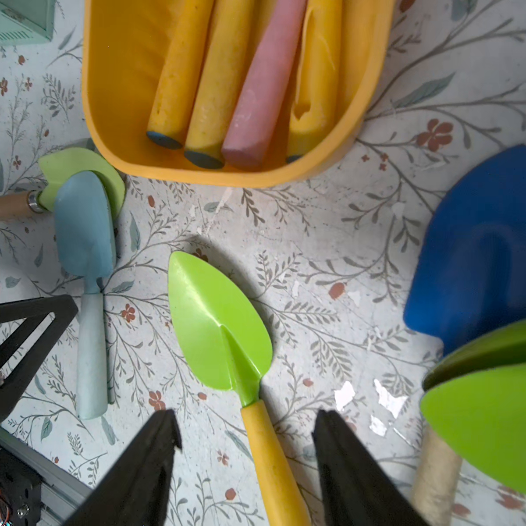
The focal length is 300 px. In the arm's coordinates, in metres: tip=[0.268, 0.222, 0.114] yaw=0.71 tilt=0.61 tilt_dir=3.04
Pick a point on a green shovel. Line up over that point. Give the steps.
Green shovel: at (218, 327)
Going straight down, the gripper lands at: (320, 337)
Offset right in the picture ≈ -0.074 m
Offset up in the picture ≈ -0.002 m
Picture right, in the arm's axes = (cos(yaw), sin(yaw)) = (cos(0.71), sin(0.71)) = (0.758, 0.652)
Picture up, in the arm's axes = (-sin(yaw), cos(yaw)) = (-0.652, 0.758)
Move = offset right · picture right + offset up · picture up = -0.074 · (0.758, 0.652) + (-0.002) · (-0.652, 0.758) = (-0.055, -0.050) m
Goal = tip + move = (0.268, 0.222) + (-0.055, -0.050) = (0.213, 0.172) m
Distance to move = √((-0.055)² + (-0.050)²) = 0.074 m
Lined up already (within 0.02 m)? 0.074 ≥ 0.02, so no
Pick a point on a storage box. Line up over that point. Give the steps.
Storage box: at (117, 90)
Going straight down, the gripper lands at: (320, 337)
Offset right in the picture ≈ -0.123 m
Offset up in the picture ≈ 0.148 m
Picture right, in the arm's axes = (cos(yaw), sin(yaw)) = (cos(0.71), sin(0.71)) = (0.758, 0.652)
Picture up, in the arm's axes = (-sin(yaw), cos(yaw)) = (-0.652, 0.758)
Move = offset right · picture right + offset up · picture up = -0.123 · (0.758, 0.652) + 0.148 · (-0.652, 0.758) = (-0.190, 0.032) m
Goal = tip + move = (0.268, 0.222) + (-0.190, 0.032) = (0.078, 0.254) m
Distance to move = √((-0.190)² + 0.032²) = 0.193 m
Lined up already (within 0.02 m)? 0.193 ≥ 0.02, so no
